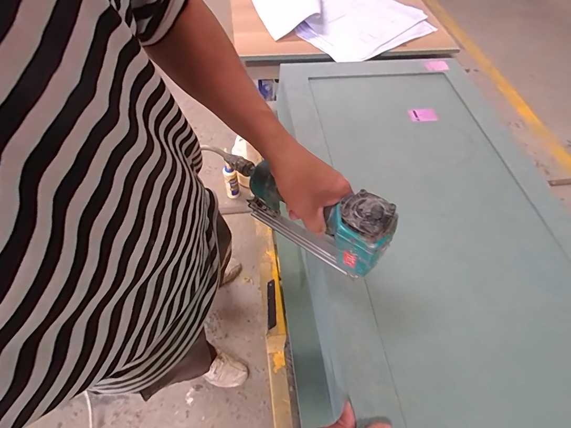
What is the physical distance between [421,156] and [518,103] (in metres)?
1.948

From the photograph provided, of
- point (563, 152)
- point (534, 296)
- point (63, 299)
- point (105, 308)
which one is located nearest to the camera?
point (63, 299)

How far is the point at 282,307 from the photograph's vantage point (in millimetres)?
636

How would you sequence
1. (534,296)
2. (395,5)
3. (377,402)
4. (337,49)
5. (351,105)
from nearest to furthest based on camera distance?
(377,402) → (534,296) → (351,105) → (337,49) → (395,5)

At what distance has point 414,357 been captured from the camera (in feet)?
1.418

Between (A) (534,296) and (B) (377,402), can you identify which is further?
(A) (534,296)

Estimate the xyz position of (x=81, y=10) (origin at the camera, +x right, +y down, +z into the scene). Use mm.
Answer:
(-103, -102, 157)

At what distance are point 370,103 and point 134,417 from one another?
1187 mm

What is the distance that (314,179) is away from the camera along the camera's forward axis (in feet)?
1.167

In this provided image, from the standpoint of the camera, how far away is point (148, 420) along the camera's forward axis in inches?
39.77

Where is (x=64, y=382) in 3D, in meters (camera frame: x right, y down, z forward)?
(-0.148, 0.113, 0.209)

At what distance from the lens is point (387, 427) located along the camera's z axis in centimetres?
37.4

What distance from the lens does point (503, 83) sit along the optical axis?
7.151 feet

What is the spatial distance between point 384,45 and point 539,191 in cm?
68.5

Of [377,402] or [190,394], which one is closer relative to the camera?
[377,402]

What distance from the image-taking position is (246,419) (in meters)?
1.017

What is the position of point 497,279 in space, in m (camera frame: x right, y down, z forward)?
(0.341, 0.106, 0.501)

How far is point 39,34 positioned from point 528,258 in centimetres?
66.5

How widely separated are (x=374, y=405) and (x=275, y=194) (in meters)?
0.298

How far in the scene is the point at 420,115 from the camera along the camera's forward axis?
2.340ft

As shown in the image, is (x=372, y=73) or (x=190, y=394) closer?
(x=372, y=73)

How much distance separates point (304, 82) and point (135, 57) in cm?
61.7

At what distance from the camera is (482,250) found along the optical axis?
530mm
